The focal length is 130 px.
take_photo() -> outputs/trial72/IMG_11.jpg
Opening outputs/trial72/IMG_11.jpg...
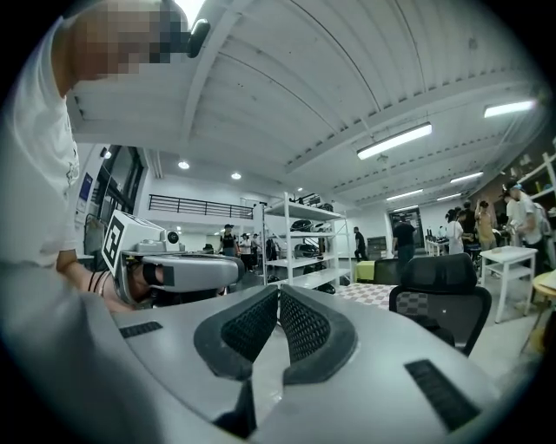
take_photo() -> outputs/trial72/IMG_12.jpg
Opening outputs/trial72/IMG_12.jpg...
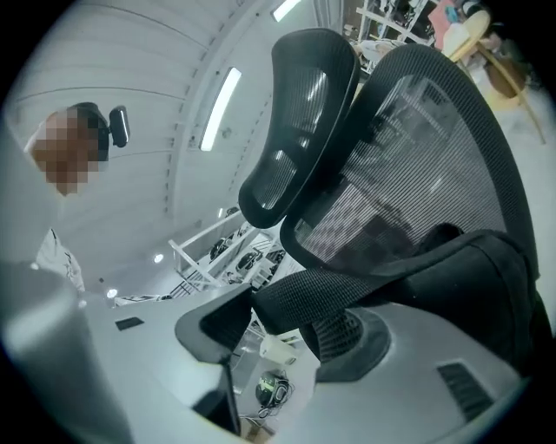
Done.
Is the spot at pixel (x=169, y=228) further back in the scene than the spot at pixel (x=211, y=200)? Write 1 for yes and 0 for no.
0

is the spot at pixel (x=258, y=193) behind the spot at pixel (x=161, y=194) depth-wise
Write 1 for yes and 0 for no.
0

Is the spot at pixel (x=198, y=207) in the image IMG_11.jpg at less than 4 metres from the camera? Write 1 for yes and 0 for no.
0

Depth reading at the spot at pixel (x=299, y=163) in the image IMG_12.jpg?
Roughly 0.21 metres.

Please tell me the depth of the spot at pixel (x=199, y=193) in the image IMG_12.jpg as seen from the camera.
Roughly 2.64 metres.

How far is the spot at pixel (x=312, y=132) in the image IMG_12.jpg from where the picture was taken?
Roughly 0.17 metres.

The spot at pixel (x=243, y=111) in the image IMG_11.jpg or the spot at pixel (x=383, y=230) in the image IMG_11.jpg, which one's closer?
The spot at pixel (x=243, y=111) in the image IMG_11.jpg.

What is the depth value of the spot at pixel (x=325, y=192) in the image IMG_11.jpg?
Roughly 3.76 metres.

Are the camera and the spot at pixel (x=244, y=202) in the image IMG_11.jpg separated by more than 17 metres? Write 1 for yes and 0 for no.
0

